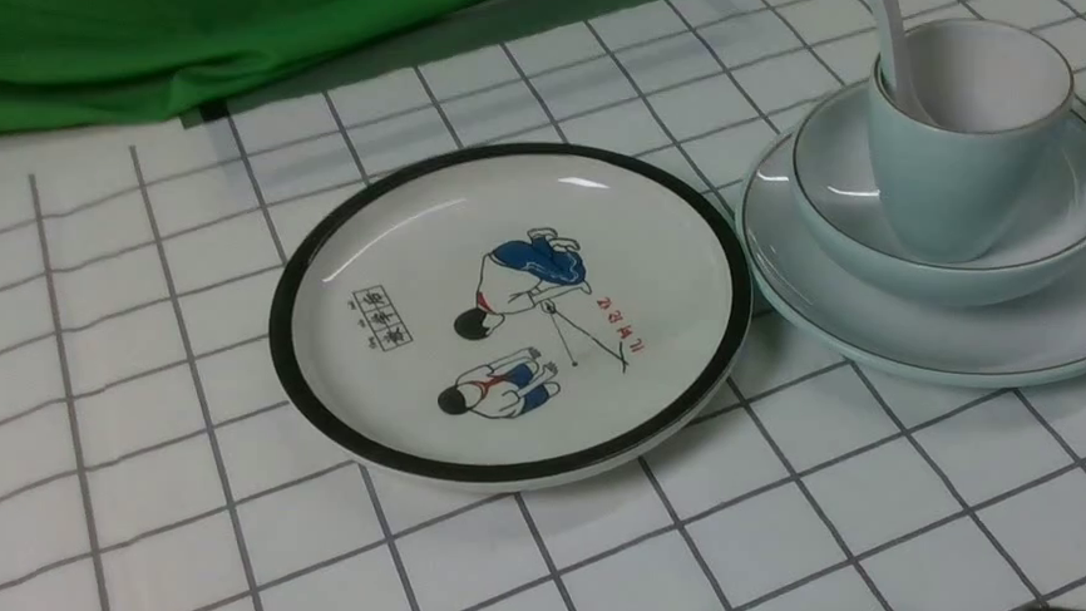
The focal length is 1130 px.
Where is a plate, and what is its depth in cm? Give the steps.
Pixel: (511, 310)
Endpoints: (269, 337), (749, 297)
Size in pixels = √((749 - 269)² + (337 - 297)²) = 482 px
Real size ≈ 18.7 cm
Distance = focal length × real size / size in pixels = 1130 × 18.7 / 482 = 43.8 cm
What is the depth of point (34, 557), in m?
0.400
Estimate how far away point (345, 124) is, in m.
0.558
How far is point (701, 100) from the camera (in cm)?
56.7
